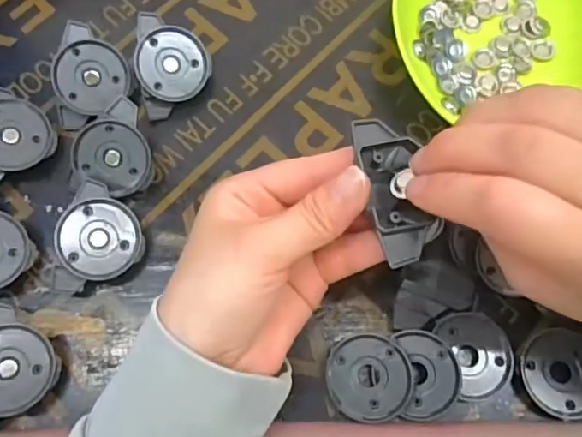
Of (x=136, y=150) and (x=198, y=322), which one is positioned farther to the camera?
(x=136, y=150)

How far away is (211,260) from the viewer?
0.210 metres

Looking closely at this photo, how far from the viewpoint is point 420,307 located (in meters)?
0.286

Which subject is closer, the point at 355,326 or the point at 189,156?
the point at 355,326

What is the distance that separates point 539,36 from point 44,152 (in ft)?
1.008

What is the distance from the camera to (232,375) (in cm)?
20.5

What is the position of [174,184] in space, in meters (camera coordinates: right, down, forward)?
(-0.068, -0.020, 0.309)

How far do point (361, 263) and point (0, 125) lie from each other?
215 millimetres

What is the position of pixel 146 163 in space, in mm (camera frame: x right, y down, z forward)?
(-80, -31, 295)

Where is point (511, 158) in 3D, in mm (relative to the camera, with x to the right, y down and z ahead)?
(68, -19, 167)

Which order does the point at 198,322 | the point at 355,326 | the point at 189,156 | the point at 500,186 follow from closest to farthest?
the point at 500,186 → the point at 198,322 → the point at 355,326 → the point at 189,156

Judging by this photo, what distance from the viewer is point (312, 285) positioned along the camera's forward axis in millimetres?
240

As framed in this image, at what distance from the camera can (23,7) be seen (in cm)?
33.9

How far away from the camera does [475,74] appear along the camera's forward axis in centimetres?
32.5

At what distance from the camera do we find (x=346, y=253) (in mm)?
232

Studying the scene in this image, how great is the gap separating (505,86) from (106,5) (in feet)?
0.842

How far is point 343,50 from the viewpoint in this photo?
0.336 metres

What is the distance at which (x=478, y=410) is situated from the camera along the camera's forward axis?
28.0 centimetres

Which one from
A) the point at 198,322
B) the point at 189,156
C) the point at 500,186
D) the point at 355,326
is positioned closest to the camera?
the point at 500,186

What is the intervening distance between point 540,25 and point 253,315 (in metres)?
0.264

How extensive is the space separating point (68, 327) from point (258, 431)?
0.124 metres

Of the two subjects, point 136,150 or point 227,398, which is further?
point 136,150

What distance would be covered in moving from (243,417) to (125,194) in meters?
0.142
